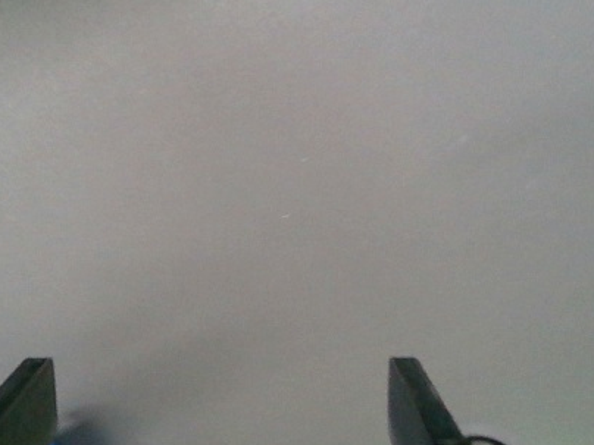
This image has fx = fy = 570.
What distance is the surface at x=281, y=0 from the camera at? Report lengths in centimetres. About 50.5 cm.
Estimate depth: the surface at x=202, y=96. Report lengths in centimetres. About 51.5 cm.
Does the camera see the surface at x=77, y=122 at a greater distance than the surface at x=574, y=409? No.
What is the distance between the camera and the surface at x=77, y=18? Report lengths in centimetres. About 48.0 cm.
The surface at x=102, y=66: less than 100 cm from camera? Yes.
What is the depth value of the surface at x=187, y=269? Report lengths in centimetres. About 55.5 cm.
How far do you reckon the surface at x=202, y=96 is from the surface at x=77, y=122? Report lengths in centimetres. About 11.8 cm.
